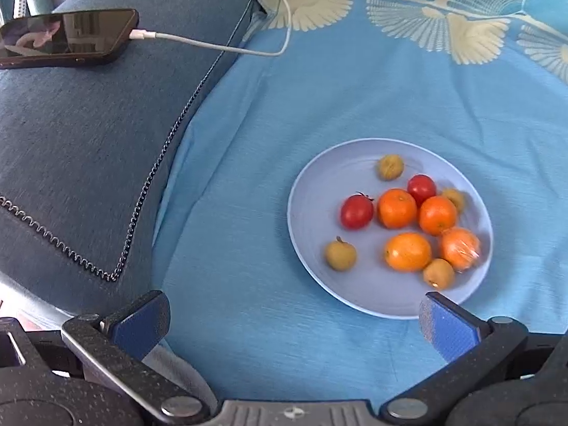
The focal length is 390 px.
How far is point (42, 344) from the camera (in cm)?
7.9
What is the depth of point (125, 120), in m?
0.294
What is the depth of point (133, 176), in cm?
31.5
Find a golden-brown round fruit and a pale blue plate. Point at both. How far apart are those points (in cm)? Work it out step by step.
Golden-brown round fruit: at (340, 254), depth ~ 32.0 cm
Pale blue plate: at (343, 170), depth ~ 38.4 cm
Difference across the image ~ 7.6 cm
Depth difference = 38.4 - 32.0 = 6.4 cm
Total distance = sqrt(difference across the image**2 + depth difference**2) = sqrt(7.6**2 + 6.4**2) = 9.9 cm
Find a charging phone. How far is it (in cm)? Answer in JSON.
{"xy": [79, 37], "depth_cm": 27.0}
